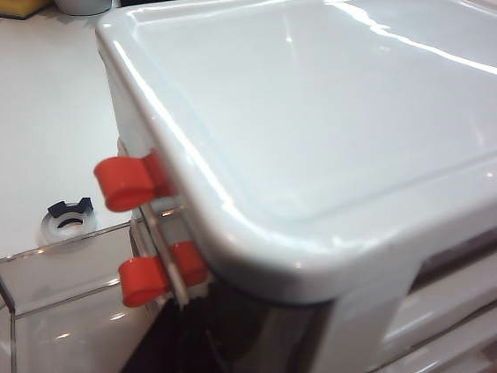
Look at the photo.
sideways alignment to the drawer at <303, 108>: 3.0cm to the right
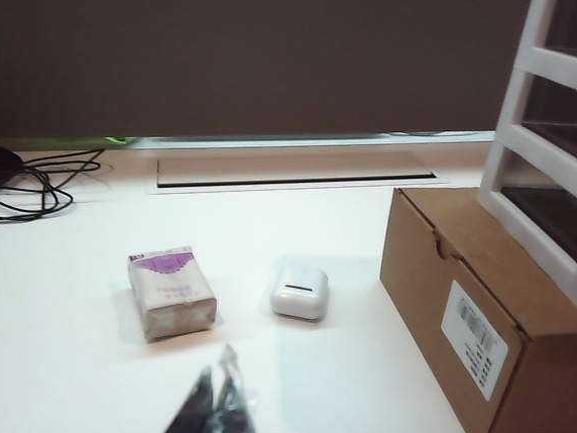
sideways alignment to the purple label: 6.0cm to the left
